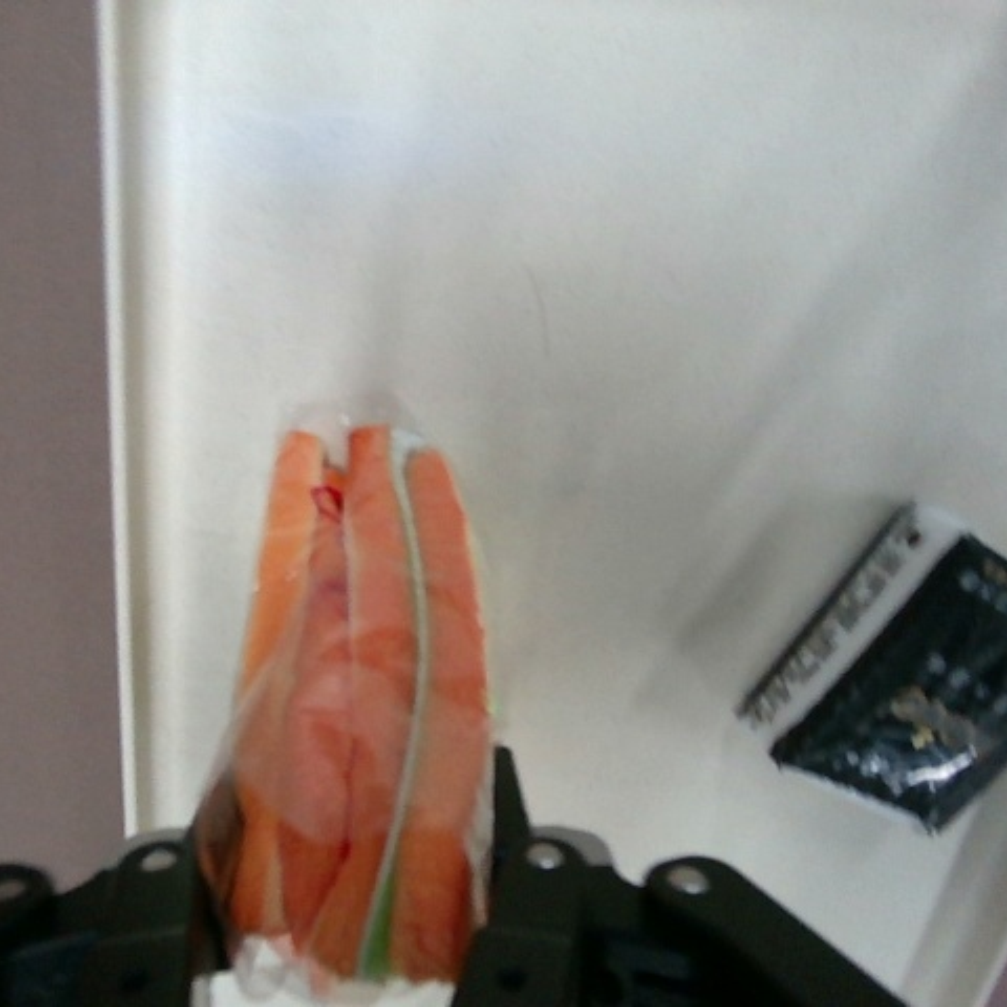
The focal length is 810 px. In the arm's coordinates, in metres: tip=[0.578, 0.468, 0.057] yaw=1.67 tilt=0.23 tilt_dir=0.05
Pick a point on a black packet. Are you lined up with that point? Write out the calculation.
Black packet: pixel (934, 703)
Going straight down, the gripper lands at: (394, 623)
Offset right in the picture: about 0.130 m
Offset up in the picture: about -0.009 m
Picture right, in the arm's axes = (cos(yaw), sin(yaw)) = (cos(1.67), sin(1.67)) = (-0.099, 0.995)
Picture up, in the arm's axes = (-sin(yaw), cos(yaw)) = (-0.995, -0.099)
Move = offset right * picture right + offset up * picture up = 0.130 * (-0.099, 0.995) + (-0.009) * (-0.995, -0.099) = (-0.004, 0.130) m
Target = tip + move = (0.578, 0.468) + (-0.004, 0.130) = (0.574, 0.598) m
Distance to move = sqrt((-0.004)^2 + 0.130^2) = 0.130 m
Lined up (within 0.02 m)? 0.130 >= 0.02, so no
